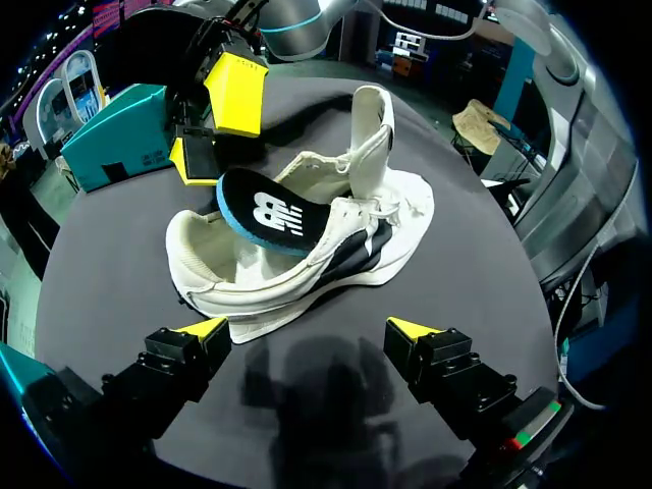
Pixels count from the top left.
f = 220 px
Query: Estimate how far the spot at (191, 192) lies from the spot at (306, 114) in the physical scene. (in metres) Tell me briefly.
Result: Around 0.312 m, point to point.
Query: Based on this photo, what's the distance between the spot at (279, 219) and the spot at (388, 80), in metres? Answer in a sentence.
Result: I'd say 4.756 m.
Query: Estimate how far from the lens the spot at (254, 164) is. (in metres) Tell me briefly.
Result: About 0.312 m.
Query: If I'm looking through this camera, how far away is the spot at (191, 192), in metres? Answer in a sentence.
Result: The spot at (191, 192) sits about 0.274 m away.
Query: i need the depth for the spot at (388, 80)
(in metres) Tell me briefly.
Result: Roughly 3.263 m.
